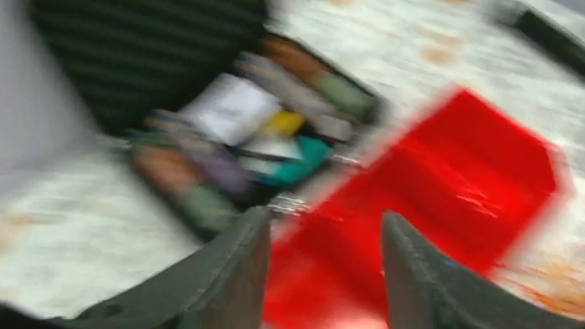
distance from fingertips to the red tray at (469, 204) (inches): 15.8
